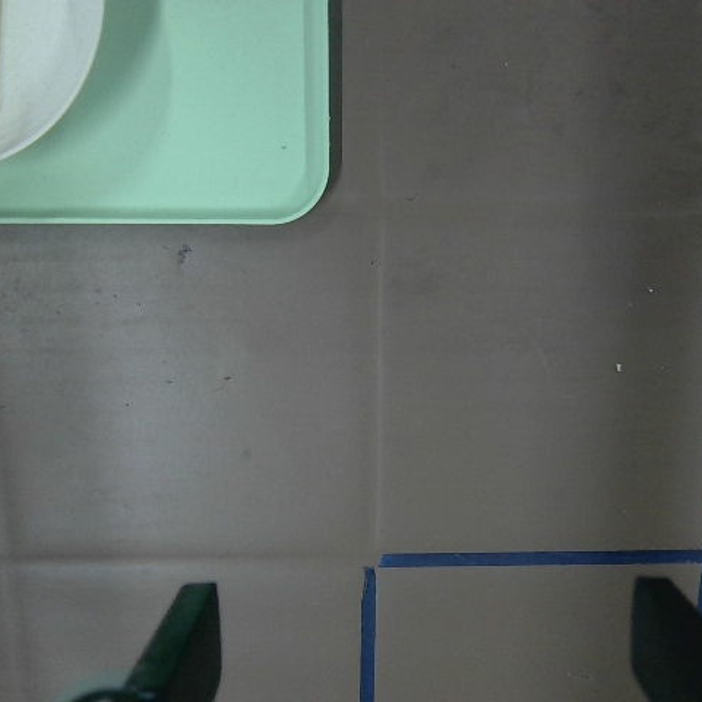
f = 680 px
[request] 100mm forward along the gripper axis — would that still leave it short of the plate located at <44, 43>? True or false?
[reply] true
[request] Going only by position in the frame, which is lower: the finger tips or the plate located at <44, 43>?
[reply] the finger tips
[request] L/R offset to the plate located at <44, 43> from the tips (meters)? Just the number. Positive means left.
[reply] 0.202
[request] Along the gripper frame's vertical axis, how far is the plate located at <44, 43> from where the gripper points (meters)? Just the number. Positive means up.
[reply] 0.209
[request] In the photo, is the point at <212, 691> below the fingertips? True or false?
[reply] true
